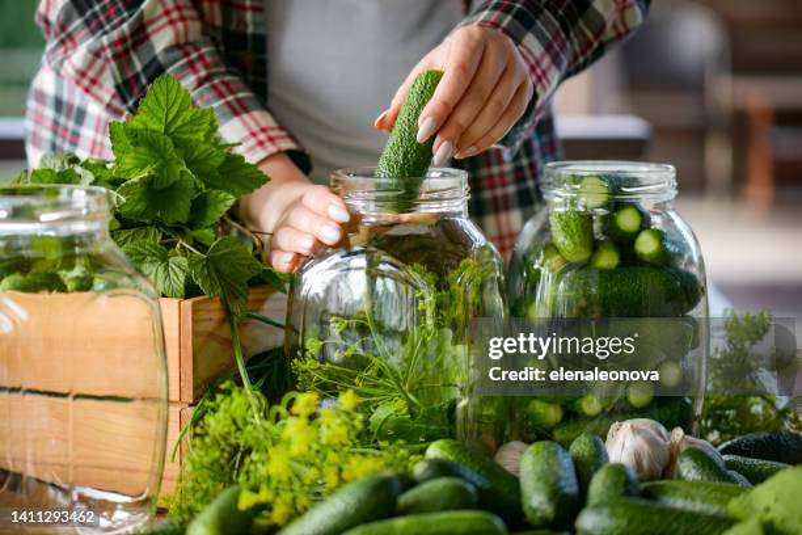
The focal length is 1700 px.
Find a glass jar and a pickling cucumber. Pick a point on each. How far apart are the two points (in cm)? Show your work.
Glass jar: at (612, 295), depth ~ 134.3 cm
Pickling cucumber: at (628, 293), depth ~ 134.4 cm
Offset across the image ~ 1.3 cm
Depth offset = 134.4 - 134.3 = 0.1 cm
Total distance = sqrt(offset across the image**2 + depth offset**2) = sqrt(1.3**2 + 0.1**2) = 1.3 cm
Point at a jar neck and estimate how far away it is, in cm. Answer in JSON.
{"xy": [400, 199], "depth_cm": 130.9}
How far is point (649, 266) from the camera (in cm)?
135.8
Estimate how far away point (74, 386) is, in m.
1.216
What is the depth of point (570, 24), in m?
1.835
